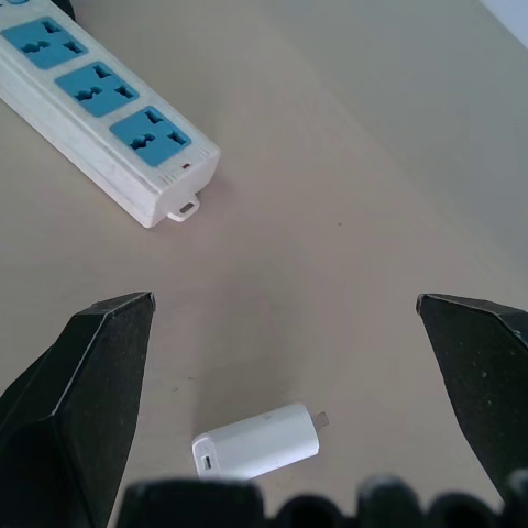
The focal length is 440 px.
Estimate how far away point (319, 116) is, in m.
0.30
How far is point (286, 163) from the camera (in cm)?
27.1
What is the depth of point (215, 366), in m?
0.21
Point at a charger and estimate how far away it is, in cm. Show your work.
Location: (256, 441)
Edge pixels: (252, 417), (270, 470)
Apparent size = sqrt((270 - 252)^2 + (470 - 417)^2) = 56 px
Real size: about 2.2 cm
Depth = focal length * real size / apparent size = 440 * 2.2 / 56 = 17.3 cm
